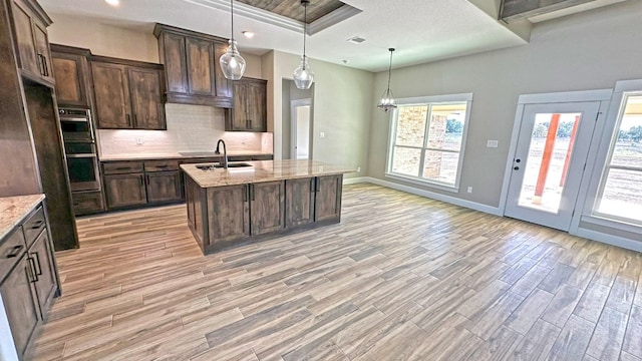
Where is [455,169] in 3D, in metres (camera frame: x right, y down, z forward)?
(2.72, -0.21, 5.36)

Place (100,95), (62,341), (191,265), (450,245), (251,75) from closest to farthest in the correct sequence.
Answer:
1. (62,341)
2. (191,265)
3. (450,245)
4. (100,95)
5. (251,75)

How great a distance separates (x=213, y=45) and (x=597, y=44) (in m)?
5.60

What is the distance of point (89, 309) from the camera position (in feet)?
6.74

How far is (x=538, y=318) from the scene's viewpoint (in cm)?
213

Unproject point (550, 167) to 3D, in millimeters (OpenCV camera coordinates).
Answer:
(3518, -192, 4082)

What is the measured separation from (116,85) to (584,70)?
6.76 metres

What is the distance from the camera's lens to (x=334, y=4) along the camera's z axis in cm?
349

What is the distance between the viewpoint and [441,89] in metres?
5.31

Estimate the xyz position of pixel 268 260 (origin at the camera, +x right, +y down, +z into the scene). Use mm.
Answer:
(-572, 866, 2887)

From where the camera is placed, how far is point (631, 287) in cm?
258

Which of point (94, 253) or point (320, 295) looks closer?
point (320, 295)

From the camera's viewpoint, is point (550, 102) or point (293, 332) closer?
point (293, 332)

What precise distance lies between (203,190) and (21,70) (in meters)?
1.61

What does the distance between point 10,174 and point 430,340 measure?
333 cm

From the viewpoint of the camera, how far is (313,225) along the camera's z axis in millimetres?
3797

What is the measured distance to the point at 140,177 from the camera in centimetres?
425

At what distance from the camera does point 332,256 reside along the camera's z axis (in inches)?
119

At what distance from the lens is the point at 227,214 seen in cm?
303

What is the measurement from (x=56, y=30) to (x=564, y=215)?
25.7 feet

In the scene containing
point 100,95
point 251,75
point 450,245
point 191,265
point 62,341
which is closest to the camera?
point 62,341

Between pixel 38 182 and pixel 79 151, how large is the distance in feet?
6.51

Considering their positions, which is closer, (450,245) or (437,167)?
(450,245)
